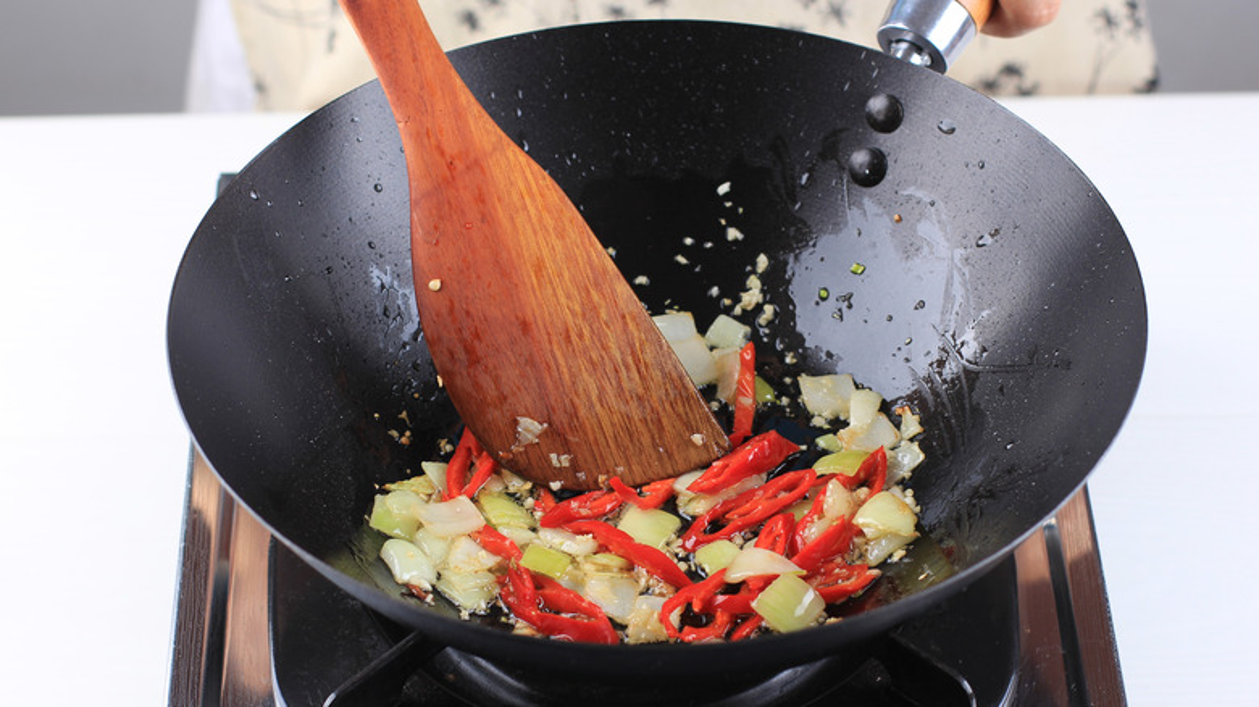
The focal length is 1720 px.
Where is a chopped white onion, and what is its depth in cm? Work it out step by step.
Location: (759, 564)
Edge pixels: (727, 567), (798, 565)
Size in pixels = sqrt((798 - 727)**2 + (567 - 565)**2) = 71 px
True size ~ 2.3 cm
Depth = focal length * true size / size in pixels = 1720 * 2.3 / 71 = 55.7 cm
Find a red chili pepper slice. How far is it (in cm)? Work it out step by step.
Location: (748, 509)
Edge pixels: (681, 543), (815, 473)
Size in pixels = sqrt((815 - 681)**2 + (543 - 473)**2) = 151 px
True size ~ 5.1 cm
Depth = focal length * true size / size in pixels = 1720 * 5.1 / 151 = 58.1 cm
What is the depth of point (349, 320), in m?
0.585
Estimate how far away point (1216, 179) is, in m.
0.695
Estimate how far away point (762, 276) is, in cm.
64.0
